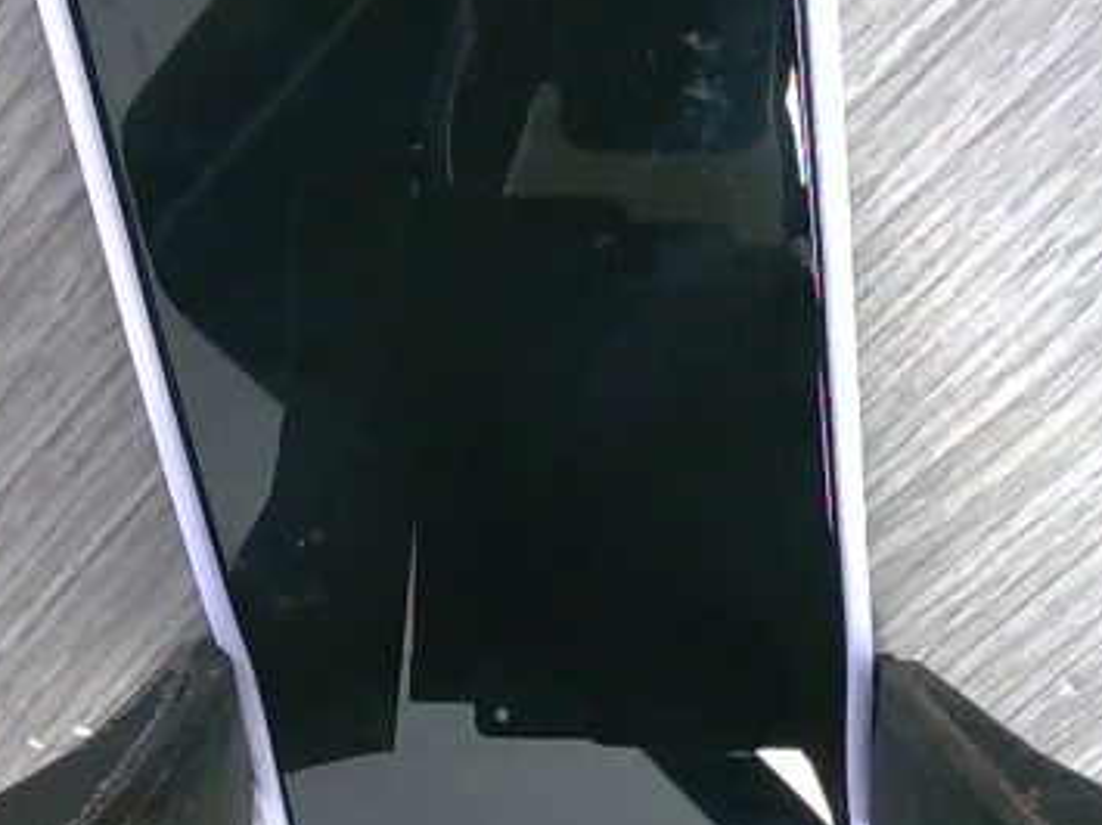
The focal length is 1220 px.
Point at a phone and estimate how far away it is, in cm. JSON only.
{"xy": [454, 69], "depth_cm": 12.0}
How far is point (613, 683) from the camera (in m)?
0.15
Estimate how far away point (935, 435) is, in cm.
14.3
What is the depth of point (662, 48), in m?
0.12
